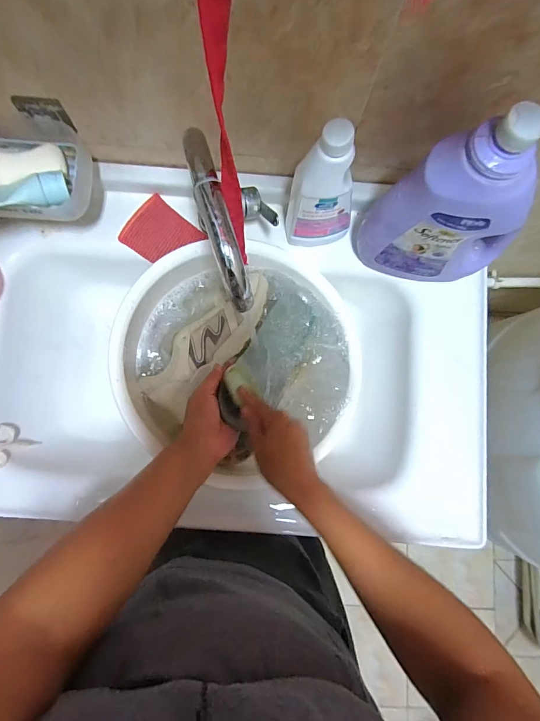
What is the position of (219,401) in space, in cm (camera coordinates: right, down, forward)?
(-6.7, 5.4, 50.7)

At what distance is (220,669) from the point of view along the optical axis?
0.961 feet

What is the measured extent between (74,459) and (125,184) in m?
0.433

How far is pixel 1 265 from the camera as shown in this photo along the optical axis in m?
0.560

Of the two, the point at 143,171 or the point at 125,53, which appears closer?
the point at 125,53

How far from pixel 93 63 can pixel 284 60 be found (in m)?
0.195

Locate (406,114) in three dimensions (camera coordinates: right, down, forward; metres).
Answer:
(0.150, -0.271, 0.433)

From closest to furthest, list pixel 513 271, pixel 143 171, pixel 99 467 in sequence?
pixel 143 171 → pixel 99 467 → pixel 513 271

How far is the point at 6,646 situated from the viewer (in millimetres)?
257

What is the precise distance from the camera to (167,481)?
409mm

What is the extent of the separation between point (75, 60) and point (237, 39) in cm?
17.1

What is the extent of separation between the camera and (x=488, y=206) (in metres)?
0.382

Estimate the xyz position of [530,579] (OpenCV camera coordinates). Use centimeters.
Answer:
(85.4, 72.0, 128.7)

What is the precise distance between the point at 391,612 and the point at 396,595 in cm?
1.6

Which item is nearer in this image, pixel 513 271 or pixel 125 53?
pixel 125 53

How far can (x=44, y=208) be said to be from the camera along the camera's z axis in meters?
0.462

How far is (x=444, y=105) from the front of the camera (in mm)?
421

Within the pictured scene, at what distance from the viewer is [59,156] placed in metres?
0.486

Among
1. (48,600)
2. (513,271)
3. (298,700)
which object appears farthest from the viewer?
(513,271)

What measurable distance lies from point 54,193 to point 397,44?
39.8cm

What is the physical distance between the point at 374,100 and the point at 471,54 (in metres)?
0.093

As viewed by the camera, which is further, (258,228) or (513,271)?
(513,271)

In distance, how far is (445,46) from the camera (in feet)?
1.157
